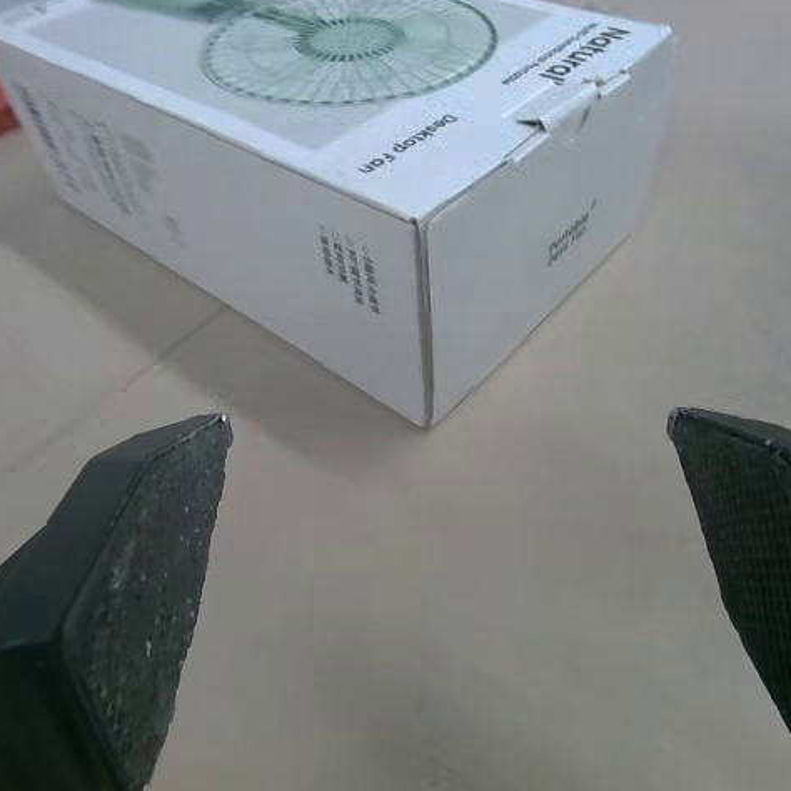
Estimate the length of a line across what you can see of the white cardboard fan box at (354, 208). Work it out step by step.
Actual size ≈ 26.5 cm
Endpoints: (79, 208), (639, 208)
Apparent size = 639 - 79 = 560 px
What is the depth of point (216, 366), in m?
0.27
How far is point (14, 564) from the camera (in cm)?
6.0
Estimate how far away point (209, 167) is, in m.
0.22
